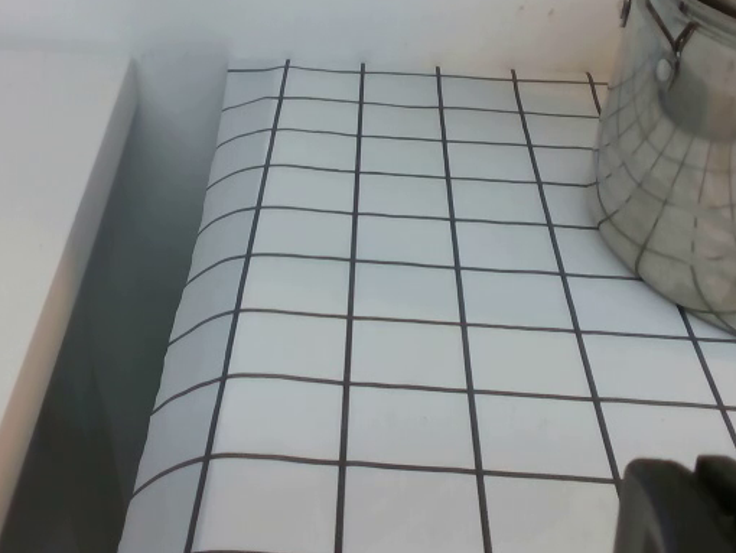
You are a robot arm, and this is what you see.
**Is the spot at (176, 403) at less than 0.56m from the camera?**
yes

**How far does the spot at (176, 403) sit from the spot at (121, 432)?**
0.436m

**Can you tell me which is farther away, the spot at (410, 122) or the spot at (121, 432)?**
the spot at (121, 432)

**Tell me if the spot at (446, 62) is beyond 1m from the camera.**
no

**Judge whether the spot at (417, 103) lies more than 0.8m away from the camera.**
no

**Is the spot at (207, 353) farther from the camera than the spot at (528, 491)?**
yes

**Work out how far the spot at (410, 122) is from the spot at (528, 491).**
0.279m

